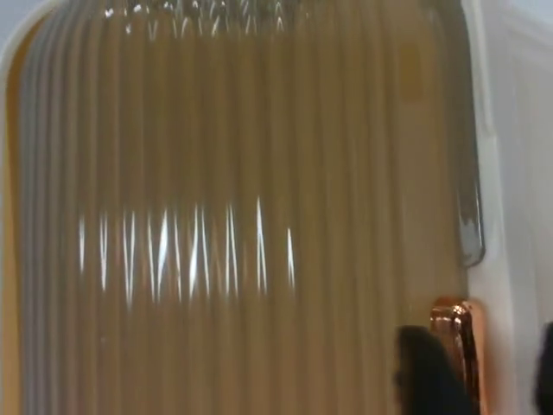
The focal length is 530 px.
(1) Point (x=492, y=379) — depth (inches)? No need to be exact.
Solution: Depth: 7 in.
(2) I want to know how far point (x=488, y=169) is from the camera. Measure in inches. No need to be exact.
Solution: Roughly 7 in from the viewpoint.
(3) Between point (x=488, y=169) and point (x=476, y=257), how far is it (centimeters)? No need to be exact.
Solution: 3 cm
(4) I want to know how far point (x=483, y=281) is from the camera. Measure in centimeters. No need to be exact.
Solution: Looks like 18 cm.
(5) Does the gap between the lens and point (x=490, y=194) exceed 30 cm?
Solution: nope
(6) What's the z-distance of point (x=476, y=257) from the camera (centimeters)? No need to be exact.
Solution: 18 cm, roughly.
